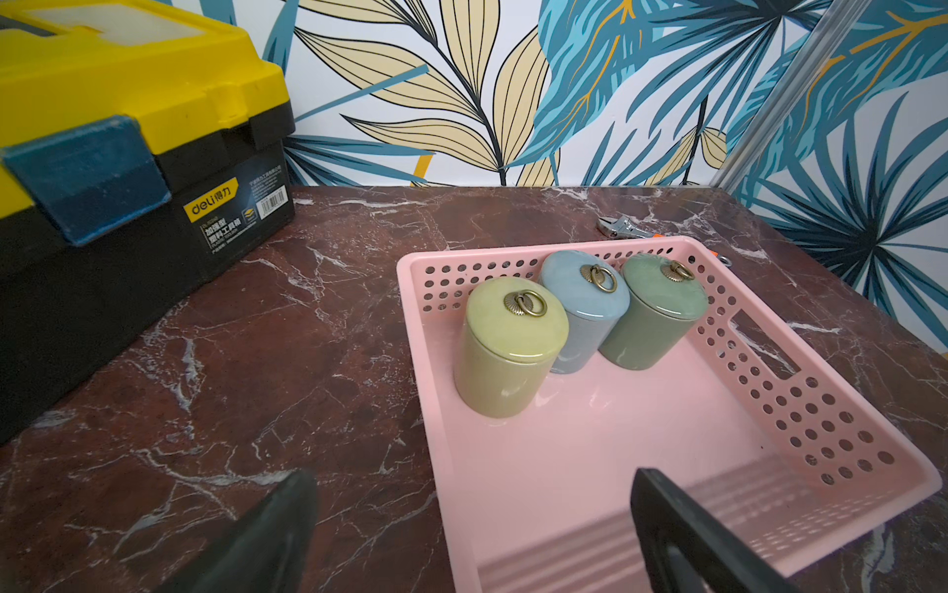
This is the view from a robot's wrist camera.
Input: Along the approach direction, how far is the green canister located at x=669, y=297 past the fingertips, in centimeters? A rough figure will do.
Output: 20
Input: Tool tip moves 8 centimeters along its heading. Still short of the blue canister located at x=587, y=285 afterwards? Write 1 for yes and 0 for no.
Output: 1
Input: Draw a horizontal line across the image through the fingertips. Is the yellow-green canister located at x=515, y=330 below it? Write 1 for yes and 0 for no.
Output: 0
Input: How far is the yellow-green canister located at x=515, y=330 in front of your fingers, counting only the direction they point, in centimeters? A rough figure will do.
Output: 13
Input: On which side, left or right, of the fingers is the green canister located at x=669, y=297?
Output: right
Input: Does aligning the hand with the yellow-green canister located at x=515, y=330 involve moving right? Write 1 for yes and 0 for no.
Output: 1
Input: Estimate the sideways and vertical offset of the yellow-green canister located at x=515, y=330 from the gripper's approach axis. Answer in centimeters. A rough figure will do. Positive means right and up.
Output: (3, -4)
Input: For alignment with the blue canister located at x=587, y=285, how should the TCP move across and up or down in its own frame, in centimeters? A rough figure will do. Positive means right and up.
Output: (10, -3)
